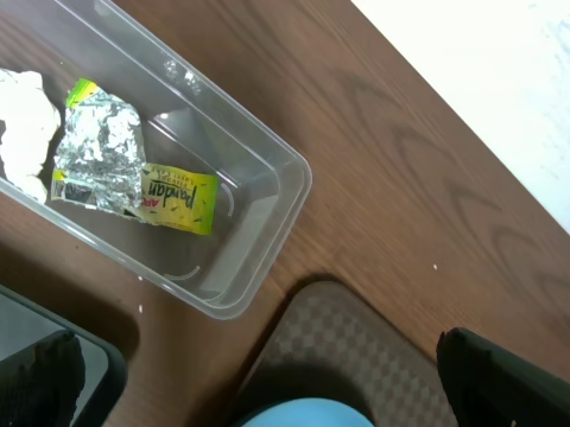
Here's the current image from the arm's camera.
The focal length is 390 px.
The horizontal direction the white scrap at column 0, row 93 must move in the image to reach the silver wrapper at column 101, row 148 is right.
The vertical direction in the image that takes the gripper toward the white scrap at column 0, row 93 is up.
